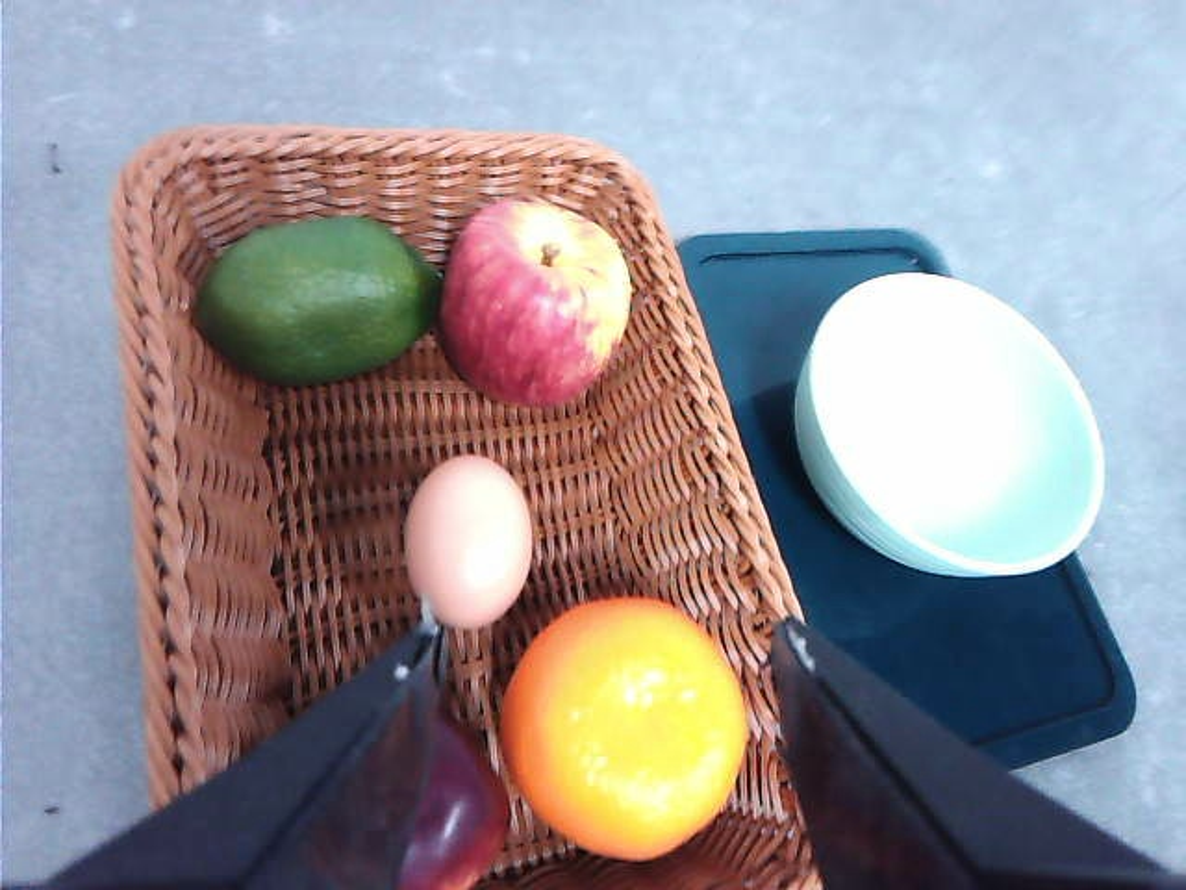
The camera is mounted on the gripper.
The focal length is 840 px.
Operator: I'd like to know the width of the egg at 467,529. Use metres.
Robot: About 0.043 m.
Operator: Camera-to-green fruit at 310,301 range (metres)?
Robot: About 0.287 m from the camera.
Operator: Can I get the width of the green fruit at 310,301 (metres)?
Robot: About 0.057 m, judging by the image.
